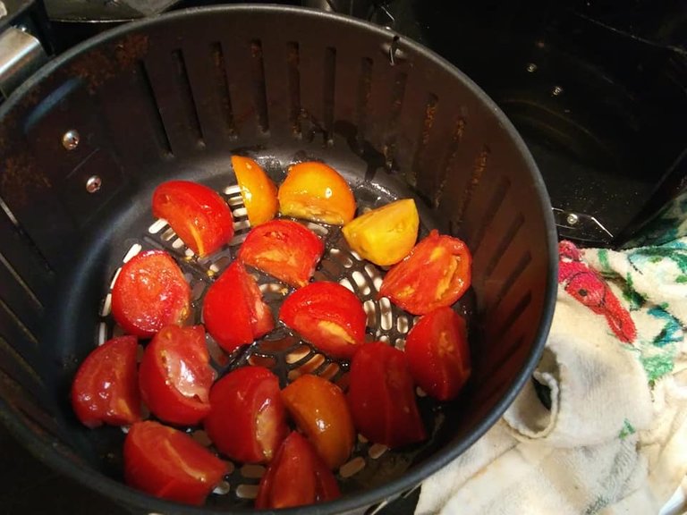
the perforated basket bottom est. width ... 19.6cm.
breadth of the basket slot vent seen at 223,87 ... 0.6cm.
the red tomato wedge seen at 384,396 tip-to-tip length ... 5.0cm.
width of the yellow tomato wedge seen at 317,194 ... 4.1cm.
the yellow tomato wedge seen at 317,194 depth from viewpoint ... 53.0cm.
